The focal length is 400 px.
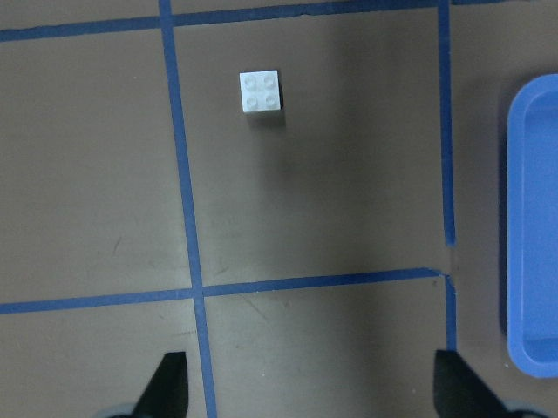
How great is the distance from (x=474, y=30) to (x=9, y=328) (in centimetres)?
49.6

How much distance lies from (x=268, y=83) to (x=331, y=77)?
56mm

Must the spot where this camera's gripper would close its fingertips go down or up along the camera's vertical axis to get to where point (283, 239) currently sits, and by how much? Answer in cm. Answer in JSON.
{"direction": "up", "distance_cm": 3.1}

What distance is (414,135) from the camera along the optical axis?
1.162 ft

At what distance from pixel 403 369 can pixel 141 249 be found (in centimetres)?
26.9

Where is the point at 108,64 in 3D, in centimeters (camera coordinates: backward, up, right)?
(-34.4, 12.4, -14.9)

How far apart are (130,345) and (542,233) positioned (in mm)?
391

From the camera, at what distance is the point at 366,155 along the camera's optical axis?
356 millimetres

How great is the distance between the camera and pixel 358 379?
15.10 inches

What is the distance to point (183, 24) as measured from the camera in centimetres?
34.1

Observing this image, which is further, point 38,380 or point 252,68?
point 38,380

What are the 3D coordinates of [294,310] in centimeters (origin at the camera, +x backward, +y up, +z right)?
(-37.4, -9.5, 1.1)

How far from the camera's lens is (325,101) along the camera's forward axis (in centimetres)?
35.0

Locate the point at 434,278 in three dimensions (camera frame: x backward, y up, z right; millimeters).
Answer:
(-371, -64, 140)

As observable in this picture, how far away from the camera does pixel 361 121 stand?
35.3 cm

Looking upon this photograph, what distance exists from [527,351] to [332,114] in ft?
0.935

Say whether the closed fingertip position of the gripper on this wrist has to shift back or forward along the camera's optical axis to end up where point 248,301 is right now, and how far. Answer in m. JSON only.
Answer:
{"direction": "forward", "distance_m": 0.212}

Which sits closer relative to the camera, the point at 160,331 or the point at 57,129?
the point at 57,129

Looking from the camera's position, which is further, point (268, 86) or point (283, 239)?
point (283, 239)

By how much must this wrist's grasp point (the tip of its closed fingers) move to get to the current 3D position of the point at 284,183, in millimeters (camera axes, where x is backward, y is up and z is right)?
(-199, 81, -10)

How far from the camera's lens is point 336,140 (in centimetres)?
35.5

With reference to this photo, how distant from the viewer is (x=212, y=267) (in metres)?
0.368

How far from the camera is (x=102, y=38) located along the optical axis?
0.341m

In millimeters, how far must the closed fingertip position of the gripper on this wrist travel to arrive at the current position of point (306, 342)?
228

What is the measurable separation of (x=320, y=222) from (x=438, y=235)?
4.27 inches
